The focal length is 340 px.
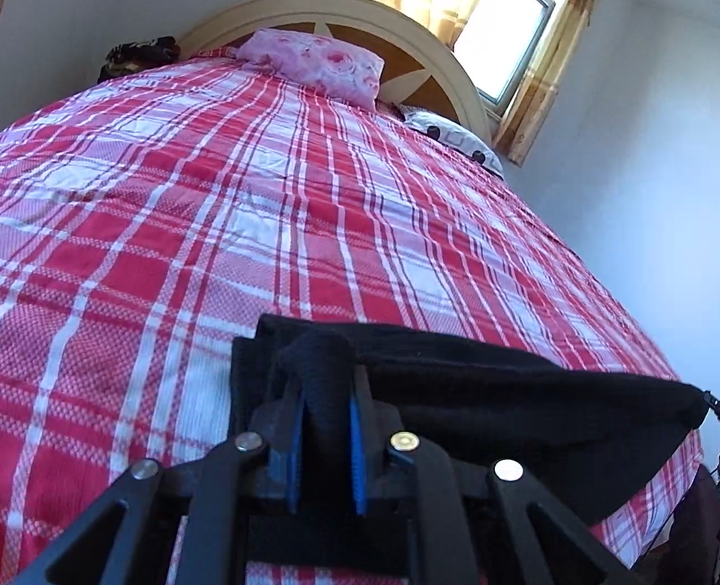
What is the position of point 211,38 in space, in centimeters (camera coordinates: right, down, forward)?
(-69.6, -126.6, 121.0)

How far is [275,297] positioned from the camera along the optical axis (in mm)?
208

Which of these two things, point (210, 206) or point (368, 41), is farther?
point (368, 41)

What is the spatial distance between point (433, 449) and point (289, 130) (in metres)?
0.550

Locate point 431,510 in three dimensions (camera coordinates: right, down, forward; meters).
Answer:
(0.015, 0.041, 0.054)

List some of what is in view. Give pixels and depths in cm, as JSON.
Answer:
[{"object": "white patterned pillow", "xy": [453, 138], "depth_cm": 147.0}, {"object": "pink floral pillow", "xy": [319, 58], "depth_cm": 104.4}]

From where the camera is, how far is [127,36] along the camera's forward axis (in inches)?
42.02

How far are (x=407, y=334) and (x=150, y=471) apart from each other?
163mm

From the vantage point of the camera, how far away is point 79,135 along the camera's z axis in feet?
0.768

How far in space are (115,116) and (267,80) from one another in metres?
0.775

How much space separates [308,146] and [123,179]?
1.020 ft

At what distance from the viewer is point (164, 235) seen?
0.196 meters

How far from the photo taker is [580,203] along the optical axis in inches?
78.40

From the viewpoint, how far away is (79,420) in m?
0.093

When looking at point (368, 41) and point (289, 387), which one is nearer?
point (289, 387)

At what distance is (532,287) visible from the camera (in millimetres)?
489

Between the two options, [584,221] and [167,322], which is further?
[584,221]

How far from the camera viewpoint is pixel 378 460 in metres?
0.072
